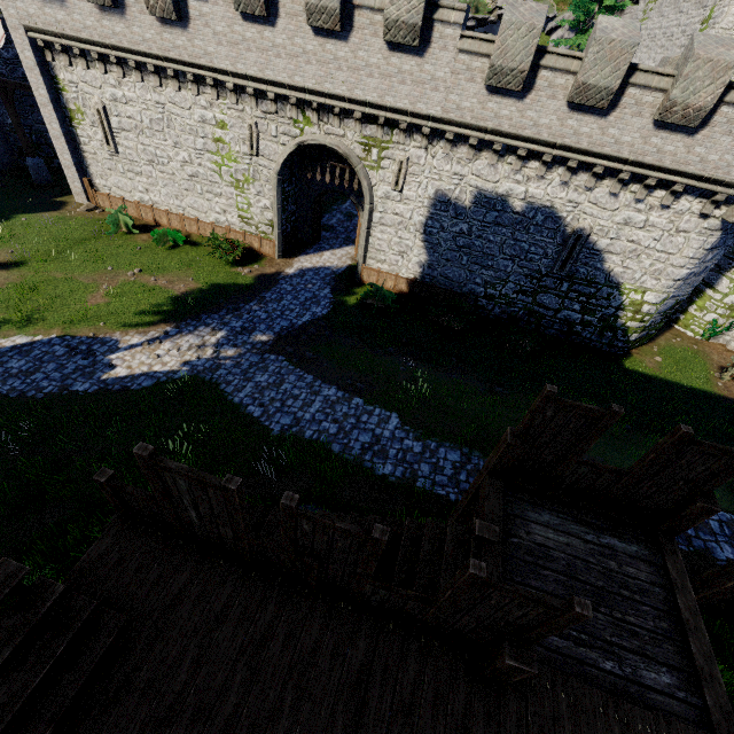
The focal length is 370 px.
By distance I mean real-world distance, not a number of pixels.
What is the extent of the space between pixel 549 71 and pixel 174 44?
15.4 meters

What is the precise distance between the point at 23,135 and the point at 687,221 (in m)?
35.5

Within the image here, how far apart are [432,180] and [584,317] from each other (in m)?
10.2

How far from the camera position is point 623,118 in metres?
13.2

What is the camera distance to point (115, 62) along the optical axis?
17078mm

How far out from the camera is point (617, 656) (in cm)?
504

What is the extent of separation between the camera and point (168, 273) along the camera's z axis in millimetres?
18906

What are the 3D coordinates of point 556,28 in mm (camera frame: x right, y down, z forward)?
(18021, -32176, 34844)

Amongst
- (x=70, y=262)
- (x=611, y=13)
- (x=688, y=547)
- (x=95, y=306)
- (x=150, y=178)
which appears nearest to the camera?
(x=688, y=547)

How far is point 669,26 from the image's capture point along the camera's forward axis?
21.7 metres

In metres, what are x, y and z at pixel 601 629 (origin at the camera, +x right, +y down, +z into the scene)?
(3.36, 3.76, 5.26)

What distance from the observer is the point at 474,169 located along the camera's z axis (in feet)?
52.2

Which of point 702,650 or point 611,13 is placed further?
point 611,13

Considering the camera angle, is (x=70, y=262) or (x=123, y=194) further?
(x=123, y=194)

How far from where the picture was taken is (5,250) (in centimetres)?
1805

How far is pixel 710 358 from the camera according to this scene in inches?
798

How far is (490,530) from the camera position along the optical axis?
5832 millimetres

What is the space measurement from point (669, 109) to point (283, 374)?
53.5ft

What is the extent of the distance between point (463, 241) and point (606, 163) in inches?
241

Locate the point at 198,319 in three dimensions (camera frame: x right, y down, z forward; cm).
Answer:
(-761, -216, 1662)

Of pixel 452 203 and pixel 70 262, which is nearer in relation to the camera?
pixel 452 203

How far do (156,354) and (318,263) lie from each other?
10.7 metres

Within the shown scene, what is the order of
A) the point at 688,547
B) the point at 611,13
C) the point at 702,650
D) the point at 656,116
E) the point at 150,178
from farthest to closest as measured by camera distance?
the point at 611,13
the point at 150,178
the point at 656,116
the point at 688,547
the point at 702,650
